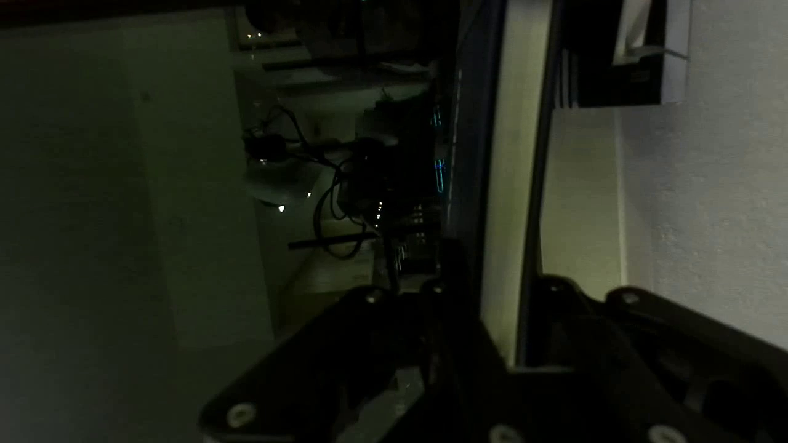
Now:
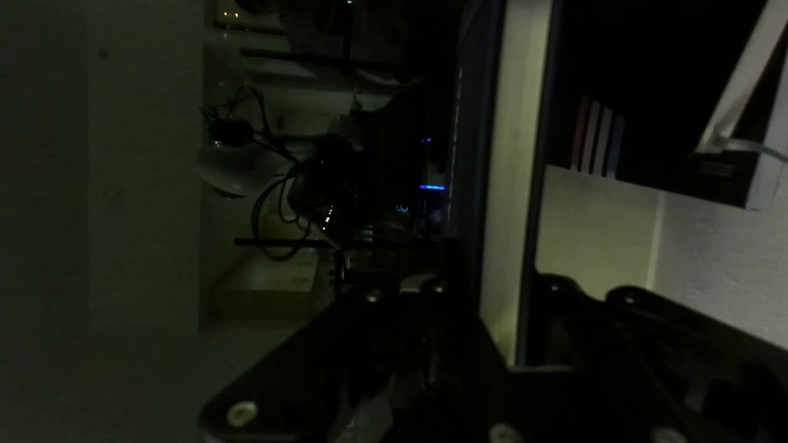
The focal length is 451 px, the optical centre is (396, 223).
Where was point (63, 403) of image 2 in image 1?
[167, 419]
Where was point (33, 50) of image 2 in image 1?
[88, 105]
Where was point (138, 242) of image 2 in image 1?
[207, 264]
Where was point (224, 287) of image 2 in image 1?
[290, 295]
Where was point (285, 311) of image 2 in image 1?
hidden
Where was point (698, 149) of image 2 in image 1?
[615, 62]
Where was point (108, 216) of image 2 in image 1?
[176, 245]
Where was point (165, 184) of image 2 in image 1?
[221, 206]
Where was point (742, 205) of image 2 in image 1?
[659, 102]
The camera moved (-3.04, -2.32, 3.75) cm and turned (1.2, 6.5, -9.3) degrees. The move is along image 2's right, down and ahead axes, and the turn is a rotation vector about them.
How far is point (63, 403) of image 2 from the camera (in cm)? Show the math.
In image 1: (167, 419)
Lens distortion: small
Without the rotation = (167, 419) rotated by (-1.2, -6.5, 9.3) degrees = (63, 398)
Shift in y = 398 − 403 = -5 px, too small to triangulate
Estimated depth ≈ 298.7 cm
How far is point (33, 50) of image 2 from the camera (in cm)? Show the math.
In image 1: (88, 105)
Lens distortion: small
Without the rotation = (88, 105) rotated by (-1.2, -6.5, 9.3) degrees = (34, 49)
Shift in x = 34 − 33 = 1 px, too small to triangulate
Estimated depth ≈ 317.6 cm
